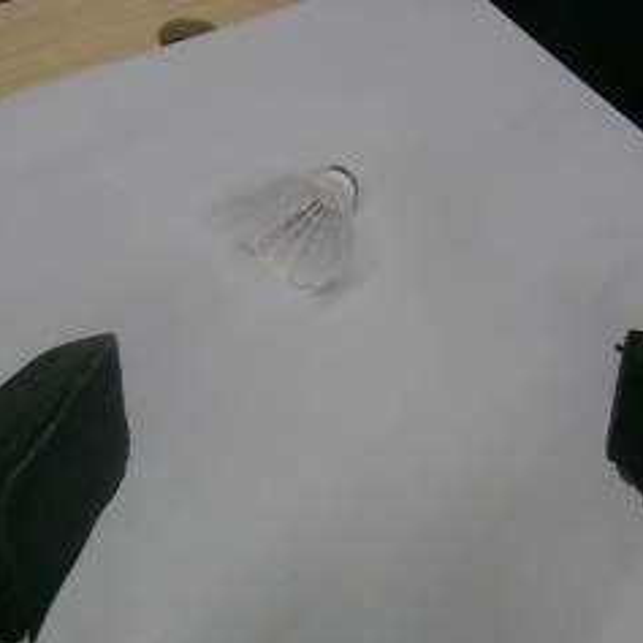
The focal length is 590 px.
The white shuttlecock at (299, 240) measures 5.9 centimeters across.
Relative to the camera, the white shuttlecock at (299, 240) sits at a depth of 34.3 centimeters.
